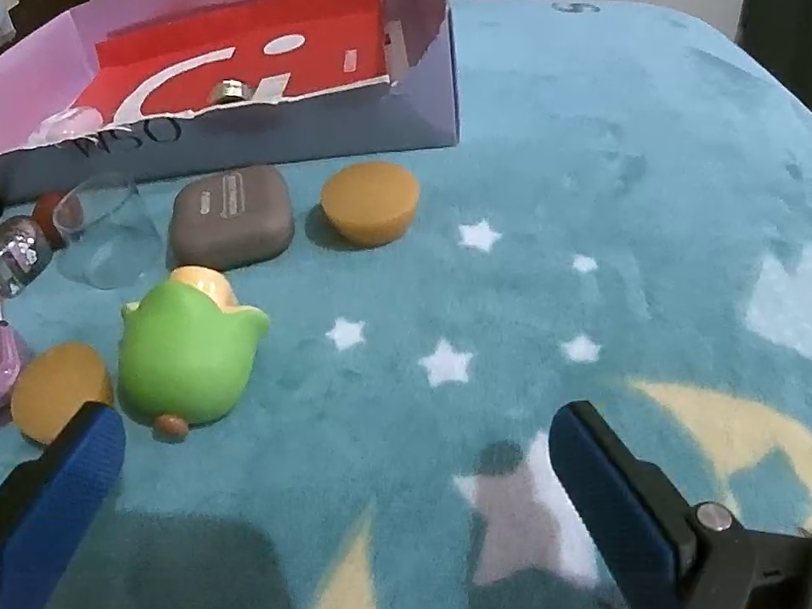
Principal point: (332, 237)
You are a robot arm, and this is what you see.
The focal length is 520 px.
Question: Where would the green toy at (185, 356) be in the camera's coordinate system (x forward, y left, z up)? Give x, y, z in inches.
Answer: (5.4, 1.6, -1.1)

